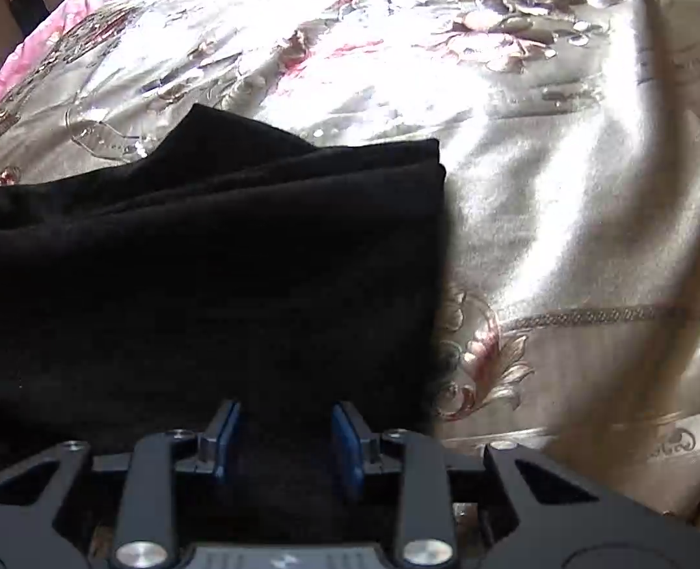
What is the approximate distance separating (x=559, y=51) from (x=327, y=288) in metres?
0.247

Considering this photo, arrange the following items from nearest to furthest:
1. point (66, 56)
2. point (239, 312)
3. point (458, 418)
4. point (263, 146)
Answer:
point (458, 418), point (239, 312), point (263, 146), point (66, 56)

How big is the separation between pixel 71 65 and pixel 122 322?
0.580 meters

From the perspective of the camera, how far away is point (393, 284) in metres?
0.195

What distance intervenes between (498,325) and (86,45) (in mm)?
795

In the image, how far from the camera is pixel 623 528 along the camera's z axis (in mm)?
57

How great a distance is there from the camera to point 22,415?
17.9cm

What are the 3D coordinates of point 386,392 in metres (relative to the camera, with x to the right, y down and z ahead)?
(0.013, 0.038, 0.168)

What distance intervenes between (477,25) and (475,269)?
0.248 m

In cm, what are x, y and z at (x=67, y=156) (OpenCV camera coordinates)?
(-25.4, -12.0, 37.6)

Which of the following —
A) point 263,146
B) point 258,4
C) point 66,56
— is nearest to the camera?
point 263,146

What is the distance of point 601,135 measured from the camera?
230mm

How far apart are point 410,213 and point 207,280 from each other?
0.097 m

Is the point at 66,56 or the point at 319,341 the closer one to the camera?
the point at 319,341

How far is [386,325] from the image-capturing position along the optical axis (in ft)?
0.612

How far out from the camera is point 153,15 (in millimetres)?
612

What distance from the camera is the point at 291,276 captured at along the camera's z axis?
209 millimetres

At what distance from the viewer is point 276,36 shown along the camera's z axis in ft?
1.350

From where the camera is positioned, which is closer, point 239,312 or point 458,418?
point 458,418

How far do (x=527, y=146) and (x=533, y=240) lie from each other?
6.7 cm

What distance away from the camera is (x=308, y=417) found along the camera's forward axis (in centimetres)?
15.9

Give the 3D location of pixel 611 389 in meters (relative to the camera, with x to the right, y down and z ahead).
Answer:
(0.098, 0.037, 0.157)

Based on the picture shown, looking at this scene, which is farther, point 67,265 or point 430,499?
point 67,265
